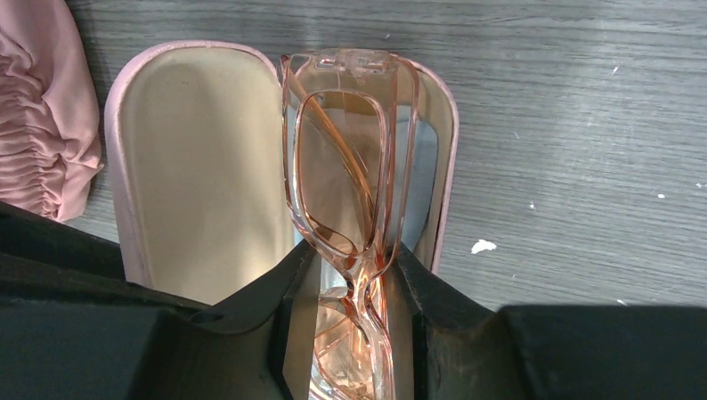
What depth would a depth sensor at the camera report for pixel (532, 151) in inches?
5.8
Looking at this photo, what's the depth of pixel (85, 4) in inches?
6.8
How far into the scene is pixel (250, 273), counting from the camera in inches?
6.2
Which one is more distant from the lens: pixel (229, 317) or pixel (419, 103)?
pixel (419, 103)
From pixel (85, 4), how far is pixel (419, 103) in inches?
6.3
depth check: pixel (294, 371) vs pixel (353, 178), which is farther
pixel (353, 178)
